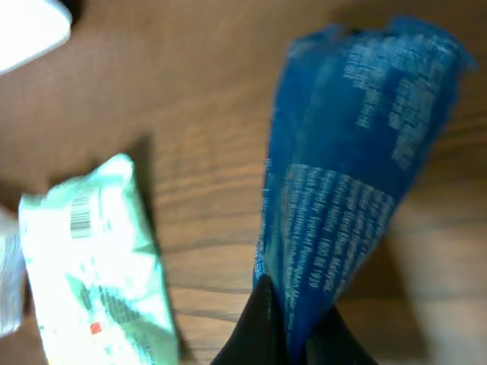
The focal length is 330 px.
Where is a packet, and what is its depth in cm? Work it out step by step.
Pixel: (87, 242)
Edge pixels: (30, 283), (158, 256)
Apparent span = √((158 - 30)² + (283 - 256)²) = 131 px
Actual span ≈ 6.7 cm
Depth = focal length × actual span / apparent span = 330 × 6.7 / 131 = 16.9 cm
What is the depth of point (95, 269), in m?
0.162
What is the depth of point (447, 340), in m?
0.135
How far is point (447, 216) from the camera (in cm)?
13.1
